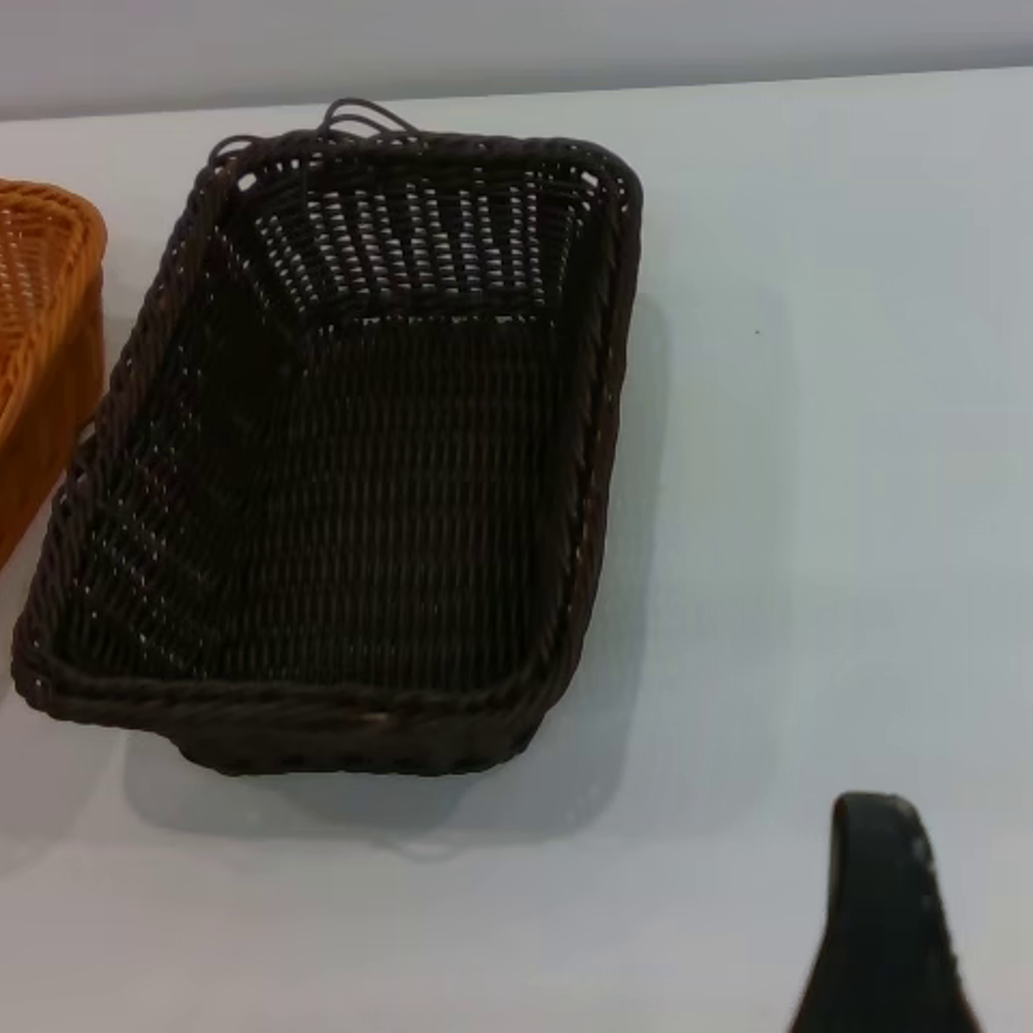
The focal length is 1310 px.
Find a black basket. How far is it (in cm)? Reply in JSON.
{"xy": [345, 450], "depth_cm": 61.1}
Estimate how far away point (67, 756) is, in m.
0.54
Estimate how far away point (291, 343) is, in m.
0.65
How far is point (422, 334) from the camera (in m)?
0.65
